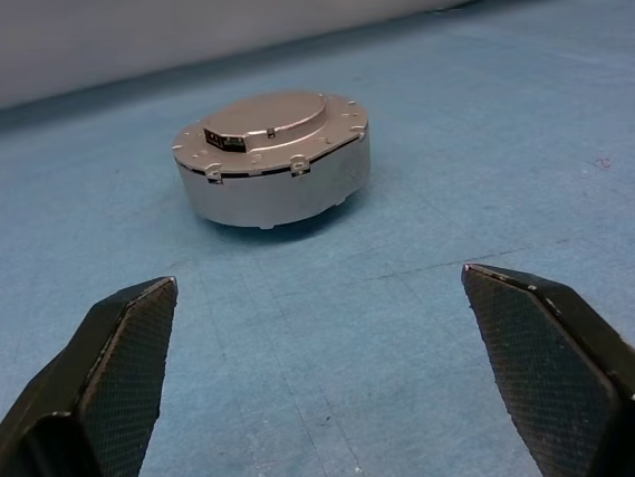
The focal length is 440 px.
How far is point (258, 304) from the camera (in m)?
0.177
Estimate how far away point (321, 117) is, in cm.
20.1
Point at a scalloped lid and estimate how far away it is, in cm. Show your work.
Position in the image: (272, 123)
Endpoints: (182, 179), (368, 139)
Size in pixels = √((368 - 182)² + (179 - 139)²) = 190 px
True size ≈ 8.7 cm
Depth = focal length · true size / size in pixels = 440 · 8.7 / 190 = 20.1 cm
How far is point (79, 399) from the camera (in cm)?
6.2
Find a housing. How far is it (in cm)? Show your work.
Position in the image: (278, 184)
Endpoints: (182, 182), (368, 135)
Size in pixels = √((368 - 182)² + (182 - 135)²) = 192 px
True size ≈ 8.8 cm
Depth = focal length · true size / size in pixels = 440 · 8.8 / 192 = 20.2 cm
